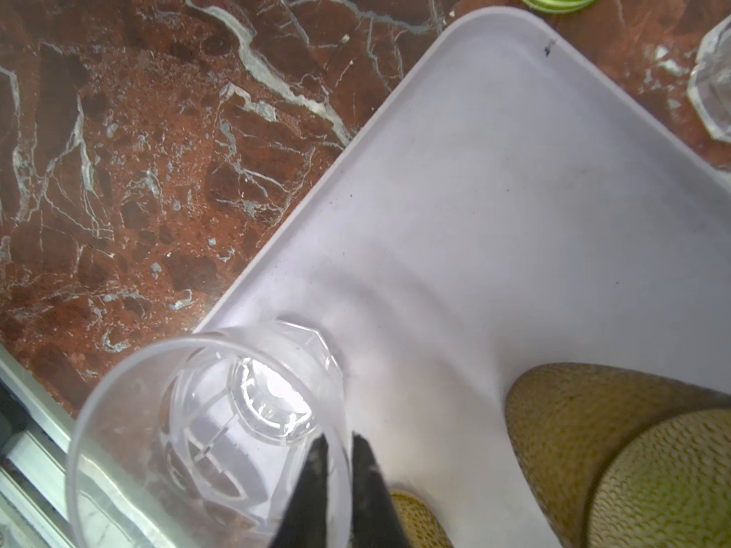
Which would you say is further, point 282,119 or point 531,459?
point 282,119

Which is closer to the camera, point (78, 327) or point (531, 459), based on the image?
point (531, 459)

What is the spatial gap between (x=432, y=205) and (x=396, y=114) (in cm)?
4.9

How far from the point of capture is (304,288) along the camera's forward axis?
17.0 centimetres

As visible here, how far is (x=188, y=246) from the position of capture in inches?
6.82

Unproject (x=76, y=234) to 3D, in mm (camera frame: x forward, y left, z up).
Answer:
(173, 178, 23)

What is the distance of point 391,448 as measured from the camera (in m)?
0.171

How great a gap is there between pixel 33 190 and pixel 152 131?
85 mm

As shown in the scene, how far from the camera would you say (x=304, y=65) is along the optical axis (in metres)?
0.173

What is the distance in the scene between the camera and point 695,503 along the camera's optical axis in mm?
90

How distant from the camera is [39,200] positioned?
17.3cm

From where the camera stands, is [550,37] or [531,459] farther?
[550,37]

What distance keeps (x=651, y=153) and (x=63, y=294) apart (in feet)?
1.097

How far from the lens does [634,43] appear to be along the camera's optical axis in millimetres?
174

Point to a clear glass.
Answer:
(213, 427)

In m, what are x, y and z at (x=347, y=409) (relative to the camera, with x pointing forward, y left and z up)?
(0.171, 0.011, -0.070)

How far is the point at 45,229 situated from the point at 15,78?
0.296 ft

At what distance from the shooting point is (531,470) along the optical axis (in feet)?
0.412
